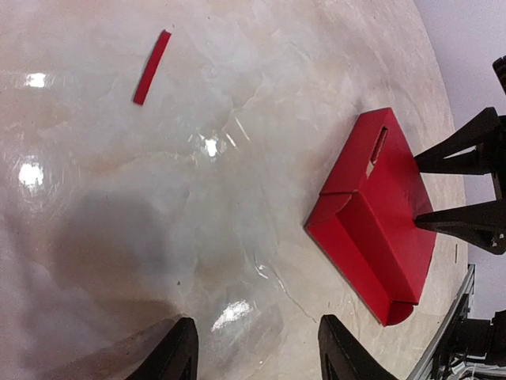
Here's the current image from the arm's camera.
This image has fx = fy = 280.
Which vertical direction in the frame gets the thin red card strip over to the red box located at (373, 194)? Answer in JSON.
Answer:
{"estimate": "down"}
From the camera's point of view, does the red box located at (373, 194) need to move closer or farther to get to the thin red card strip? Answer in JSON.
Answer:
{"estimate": "closer"}
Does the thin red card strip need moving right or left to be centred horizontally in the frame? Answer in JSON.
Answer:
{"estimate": "right"}
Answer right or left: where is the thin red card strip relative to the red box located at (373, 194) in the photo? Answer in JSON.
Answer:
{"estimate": "left"}
